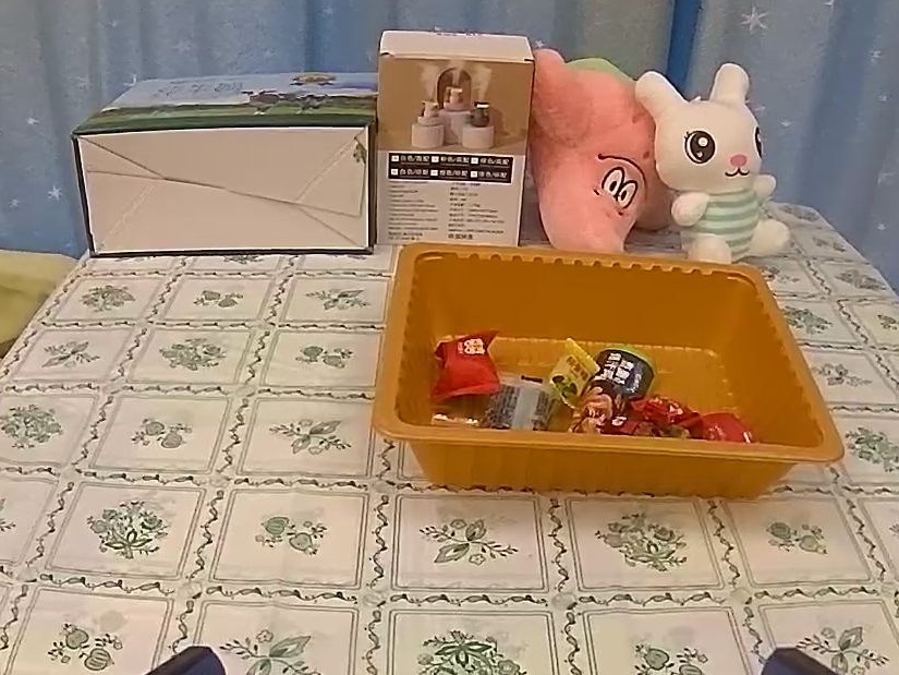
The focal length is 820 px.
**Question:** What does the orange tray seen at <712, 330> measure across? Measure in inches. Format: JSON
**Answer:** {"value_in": 10.6}

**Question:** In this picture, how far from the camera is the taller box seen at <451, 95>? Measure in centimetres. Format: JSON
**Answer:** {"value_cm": 63.4}

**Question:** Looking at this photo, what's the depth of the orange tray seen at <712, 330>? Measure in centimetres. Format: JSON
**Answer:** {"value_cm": 59.6}

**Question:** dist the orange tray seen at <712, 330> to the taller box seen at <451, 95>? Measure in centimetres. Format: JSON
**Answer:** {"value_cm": 29.1}

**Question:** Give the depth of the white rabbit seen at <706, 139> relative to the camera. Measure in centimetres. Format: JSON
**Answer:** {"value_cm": 65.4}

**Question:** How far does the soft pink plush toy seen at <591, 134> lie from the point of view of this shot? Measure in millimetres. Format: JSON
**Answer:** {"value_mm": 685}

